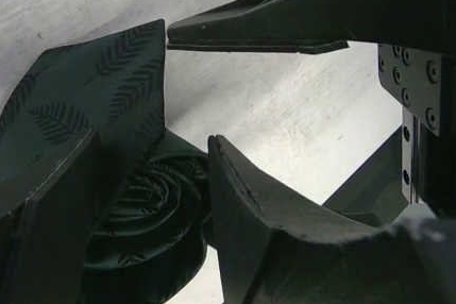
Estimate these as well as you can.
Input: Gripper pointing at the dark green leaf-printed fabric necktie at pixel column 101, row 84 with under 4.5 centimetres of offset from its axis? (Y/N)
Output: Y
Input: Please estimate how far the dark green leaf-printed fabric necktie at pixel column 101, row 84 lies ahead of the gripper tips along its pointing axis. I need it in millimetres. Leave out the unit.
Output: 23
